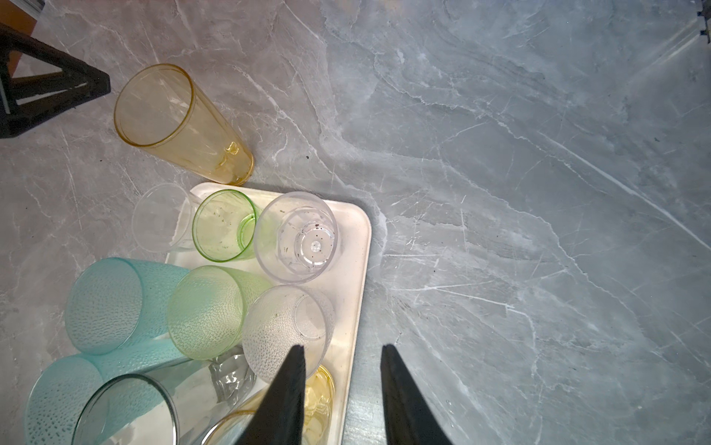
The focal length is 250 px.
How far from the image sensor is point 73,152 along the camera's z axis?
1.371 ft

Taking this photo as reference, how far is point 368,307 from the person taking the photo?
0.31 metres

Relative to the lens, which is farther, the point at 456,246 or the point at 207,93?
the point at 207,93

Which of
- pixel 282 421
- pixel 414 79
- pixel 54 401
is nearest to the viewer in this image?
pixel 282 421

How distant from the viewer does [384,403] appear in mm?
88

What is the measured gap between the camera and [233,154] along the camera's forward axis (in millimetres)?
311

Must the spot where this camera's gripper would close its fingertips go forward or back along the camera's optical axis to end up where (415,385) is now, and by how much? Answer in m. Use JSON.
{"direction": "back", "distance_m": 0.023}

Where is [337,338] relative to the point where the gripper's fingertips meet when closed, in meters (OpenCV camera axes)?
(-0.011, 0.088, 0.206)

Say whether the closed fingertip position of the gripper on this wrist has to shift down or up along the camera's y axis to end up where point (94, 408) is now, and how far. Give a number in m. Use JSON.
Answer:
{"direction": "down", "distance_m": 0.085}

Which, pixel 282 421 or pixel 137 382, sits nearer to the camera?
pixel 282 421

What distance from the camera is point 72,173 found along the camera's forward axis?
16.12 inches

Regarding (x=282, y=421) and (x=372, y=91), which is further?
(x=372, y=91)

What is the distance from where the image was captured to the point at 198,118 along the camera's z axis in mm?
239

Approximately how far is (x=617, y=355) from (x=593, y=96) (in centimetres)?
29.0

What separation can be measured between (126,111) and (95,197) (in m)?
0.24

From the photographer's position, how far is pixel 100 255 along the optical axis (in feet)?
1.22

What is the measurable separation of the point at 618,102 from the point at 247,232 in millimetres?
505

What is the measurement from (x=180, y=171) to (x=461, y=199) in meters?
0.41

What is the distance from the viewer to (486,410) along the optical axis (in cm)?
26.8

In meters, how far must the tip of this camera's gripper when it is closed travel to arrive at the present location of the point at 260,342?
0.15

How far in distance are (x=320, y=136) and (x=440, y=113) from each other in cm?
17.1

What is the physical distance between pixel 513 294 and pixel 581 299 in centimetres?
7.0

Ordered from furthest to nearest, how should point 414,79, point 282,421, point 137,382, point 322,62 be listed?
point 322,62 → point 414,79 → point 137,382 → point 282,421

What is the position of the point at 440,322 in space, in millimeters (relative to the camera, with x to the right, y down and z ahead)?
(110, 117, 292)

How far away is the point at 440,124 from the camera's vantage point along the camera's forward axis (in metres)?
0.34

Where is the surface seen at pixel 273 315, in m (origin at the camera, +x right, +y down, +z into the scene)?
(-0.064, 0.083, 0.220)

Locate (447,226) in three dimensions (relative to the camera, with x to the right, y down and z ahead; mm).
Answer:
(126, 14, 313)
